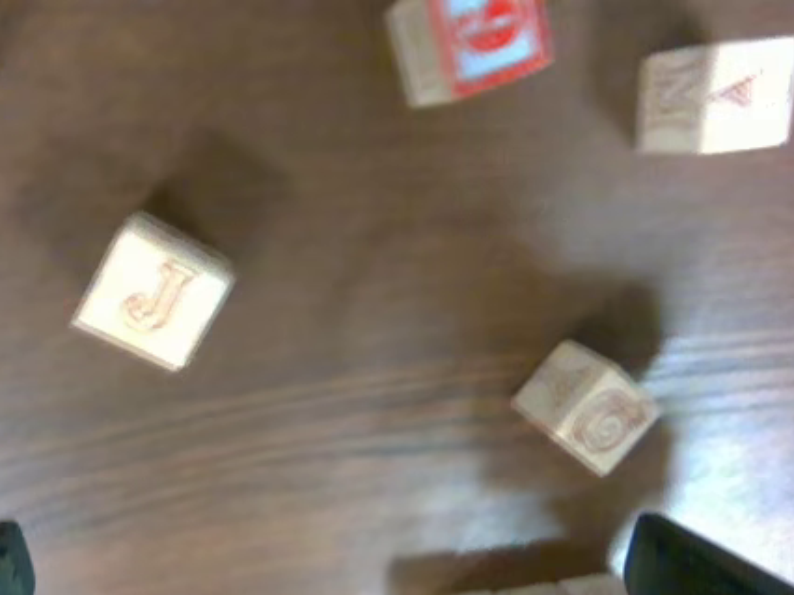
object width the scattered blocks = 4.1 cm
